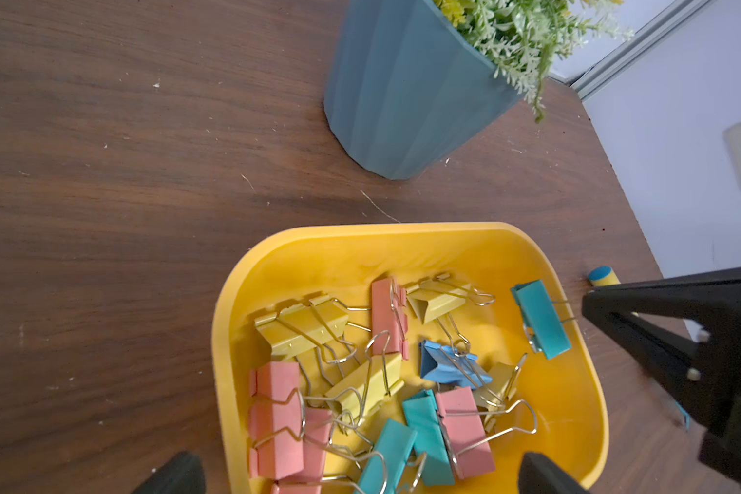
Determine the distance from the yellow clip at pixel (292, 328) to the teal clip at pixel (422, 419).
A) 0.06 metres B) 0.03 metres C) 0.10 metres
C
What's the span of the yellow clip at pixel (292, 328) along its longest direction?
A) 0.02 metres B) 0.03 metres C) 0.01 metres D) 0.05 metres
D
